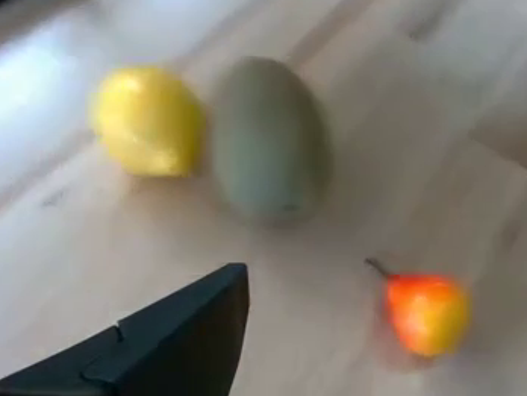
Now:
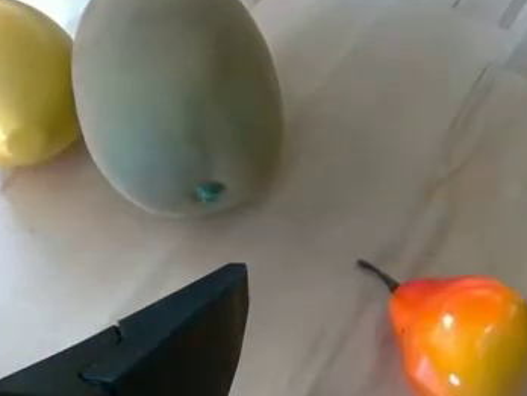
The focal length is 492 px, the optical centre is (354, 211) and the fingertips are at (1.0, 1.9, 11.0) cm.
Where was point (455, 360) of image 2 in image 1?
[422, 320]
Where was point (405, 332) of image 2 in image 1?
[393, 303]
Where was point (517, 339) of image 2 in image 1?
[459, 311]
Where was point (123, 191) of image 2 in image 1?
[239, 204]
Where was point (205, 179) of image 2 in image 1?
[289, 203]
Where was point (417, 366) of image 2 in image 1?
[401, 322]
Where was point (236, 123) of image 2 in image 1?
[311, 173]
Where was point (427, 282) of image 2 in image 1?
[408, 276]
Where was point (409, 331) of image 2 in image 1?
[396, 303]
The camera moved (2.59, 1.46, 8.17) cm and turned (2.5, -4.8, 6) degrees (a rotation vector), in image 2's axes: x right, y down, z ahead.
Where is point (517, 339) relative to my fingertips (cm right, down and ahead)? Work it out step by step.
Same point in image 1: (459, 311)
Lens distortion: small, but the parallax is too slight for a reliable depth
Estimated depth ≈ 10.0 cm
Right of the camera = (x - centre x) · depth / focal length = (517 - 354) · 10.0 / 492 = 3.3 cm
Down from the camera = (y - centre y) · depth / focal length = (339 - 211) · 10.0 / 492 = 2.6 cm
From the fingertips = (right, down, depth) - fingertips = (3.3, 2.6, 10.0) - (1.0, 1.9, 11.0) = (2.3, 0.7, -1.0) cm
Between the fingers? maybe
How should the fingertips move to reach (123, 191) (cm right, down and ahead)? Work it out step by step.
Same point in image 1: (239, 204)
Lens distortion: small
Corrected for the turn = (239, 204) rotated by (-2.5, 4.8, -6) degrees = (283, 235)
Shift in x = 283 - 123 = 160 px
Pixels from centre = 283 - 354 = -71 px
Depth = (focal length · move right - pixels from centre · move ahead) / shift = (492 · 2.59 - (-71) · 8.17) / 160 = (1274.28 - (-580.07)) / 160 = 1854.35 / 160 = 11.6 cm
Right of the camera = (x - centre x) · depth / focal length = (123 - 354) · 11.6 / 492 = -5.4 cm
Down from the camera = (y - centre y) · depth / focal length = (191 - 211) · 11.6 / 492 = -0.5 cm
From the fingertips = (right, down, depth) - fingertips = (-5.4, -0.5, 11.6) - (1.0, 1.9, 11.0) = (-6.4, -2.4, 0.6) cm
Between the fingers? no
